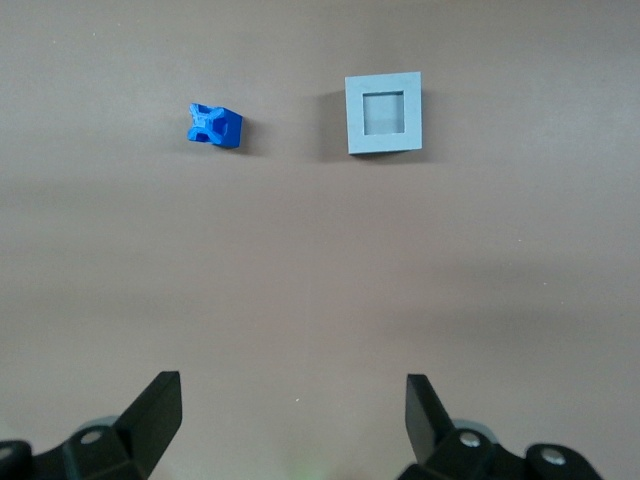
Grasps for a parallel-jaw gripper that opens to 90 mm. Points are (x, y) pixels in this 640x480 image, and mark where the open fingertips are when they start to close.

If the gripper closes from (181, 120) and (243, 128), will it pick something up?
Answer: Yes

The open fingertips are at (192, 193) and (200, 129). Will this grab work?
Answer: No

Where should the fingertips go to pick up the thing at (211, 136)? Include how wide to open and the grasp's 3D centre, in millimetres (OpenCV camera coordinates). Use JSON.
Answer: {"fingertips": [[210, 159], [213, 91]], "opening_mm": 86, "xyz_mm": [-147, -150, 502]}

